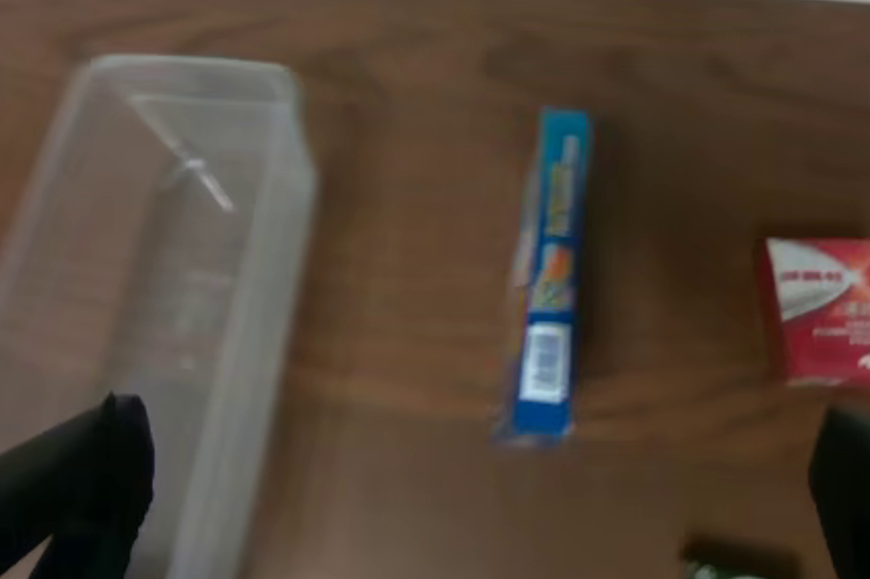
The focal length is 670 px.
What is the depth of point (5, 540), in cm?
6.7
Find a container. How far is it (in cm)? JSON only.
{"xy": [145, 283], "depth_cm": 43.9}
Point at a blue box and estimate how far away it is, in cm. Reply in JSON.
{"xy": [539, 417], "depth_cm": 30.4}
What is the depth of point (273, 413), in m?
0.40
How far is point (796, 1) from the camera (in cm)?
52.7
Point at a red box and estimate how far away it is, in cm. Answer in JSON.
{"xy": [823, 273], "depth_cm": 40.0}
